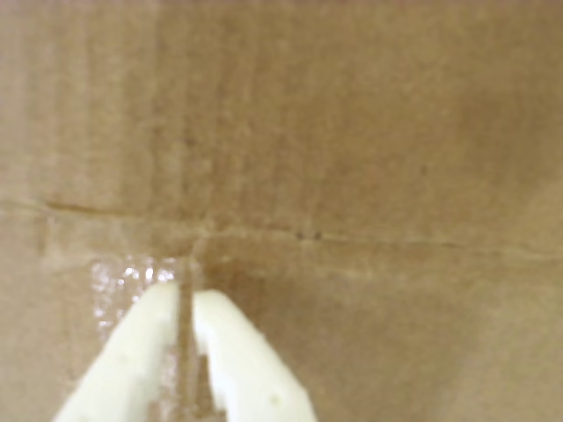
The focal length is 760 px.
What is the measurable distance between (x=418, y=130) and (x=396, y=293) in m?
0.023

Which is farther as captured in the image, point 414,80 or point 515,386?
point 515,386

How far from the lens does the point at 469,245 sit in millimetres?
96

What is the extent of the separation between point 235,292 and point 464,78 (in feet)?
0.127

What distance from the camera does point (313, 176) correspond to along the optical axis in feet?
0.295

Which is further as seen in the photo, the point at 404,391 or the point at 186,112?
the point at 404,391

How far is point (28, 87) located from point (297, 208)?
34mm

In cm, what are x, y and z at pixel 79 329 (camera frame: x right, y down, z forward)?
(-2.6, 1.7, 9.6)

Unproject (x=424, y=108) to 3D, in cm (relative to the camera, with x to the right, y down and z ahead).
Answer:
(1.7, -1.1, 8.8)

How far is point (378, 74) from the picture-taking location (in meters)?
0.086

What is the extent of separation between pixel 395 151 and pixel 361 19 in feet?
0.054

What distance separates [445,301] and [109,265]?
44 millimetres

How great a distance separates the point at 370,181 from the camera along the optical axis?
0.298 ft

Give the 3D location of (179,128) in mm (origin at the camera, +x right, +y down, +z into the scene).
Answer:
(-12, -8, 86)

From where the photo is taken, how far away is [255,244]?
9.3 centimetres

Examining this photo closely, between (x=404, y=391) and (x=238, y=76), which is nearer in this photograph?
(x=238, y=76)

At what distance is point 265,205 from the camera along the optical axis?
0.299 ft

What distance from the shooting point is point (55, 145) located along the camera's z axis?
86 millimetres

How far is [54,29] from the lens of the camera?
81 millimetres

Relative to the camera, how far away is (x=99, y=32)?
8.1cm
